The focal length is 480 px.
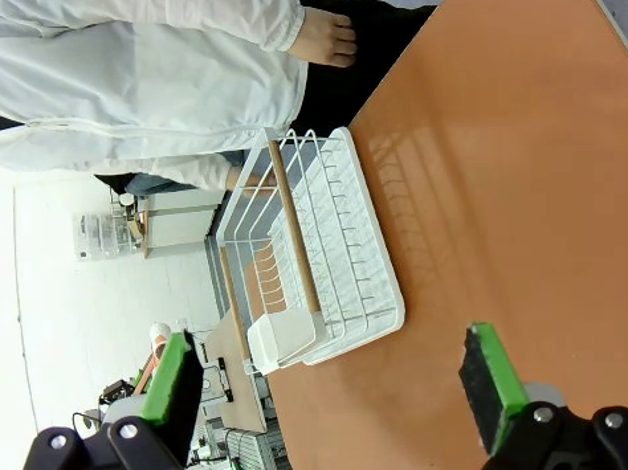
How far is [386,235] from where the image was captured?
2.218 ft

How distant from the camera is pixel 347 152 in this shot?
723 millimetres

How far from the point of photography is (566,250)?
0.388m

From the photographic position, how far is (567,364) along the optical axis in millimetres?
391

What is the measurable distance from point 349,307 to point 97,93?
0.530 m

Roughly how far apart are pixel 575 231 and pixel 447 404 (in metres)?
0.302

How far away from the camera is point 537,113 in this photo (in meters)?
0.400

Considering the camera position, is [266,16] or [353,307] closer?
[266,16]

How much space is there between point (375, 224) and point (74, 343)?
3.302 meters

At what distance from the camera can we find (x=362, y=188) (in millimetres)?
687

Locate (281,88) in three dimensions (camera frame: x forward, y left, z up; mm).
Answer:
(774, 56, 245)

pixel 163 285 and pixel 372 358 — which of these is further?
pixel 163 285

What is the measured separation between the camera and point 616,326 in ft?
1.114

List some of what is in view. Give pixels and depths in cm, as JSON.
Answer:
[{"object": "table", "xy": [538, 162], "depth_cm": 40.8}]

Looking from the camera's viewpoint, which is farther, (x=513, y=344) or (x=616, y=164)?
(x=513, y=344)

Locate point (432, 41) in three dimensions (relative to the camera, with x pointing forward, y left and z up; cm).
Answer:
(52.7, -13.9, 23.0)

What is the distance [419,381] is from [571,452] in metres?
0.572

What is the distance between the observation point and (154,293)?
368.7 centimetres
